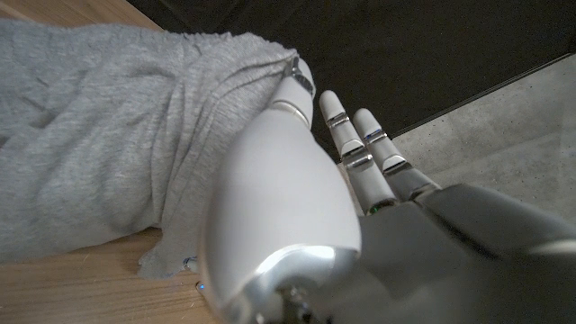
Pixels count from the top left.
[INFO] nearer item, the point at x=328, y=44 vs the point at x=91, y=290: The point at x=91, y=290.
[INFO] closest to lens, the point at x=491, y=124 or the point at x=172, y=301: The point at x=172, y=301.
[INFO] camera proximity the point at x=367, y=66 vs the point at x=356, y=14: The point at x=356, y=14.
[INFO] measured distance the point at x=328, y=44 to the point at x=356, y=14: 8.2 cm.
[INFO] camera-to-point at x=446, y=33 distance: 51.8 cm.
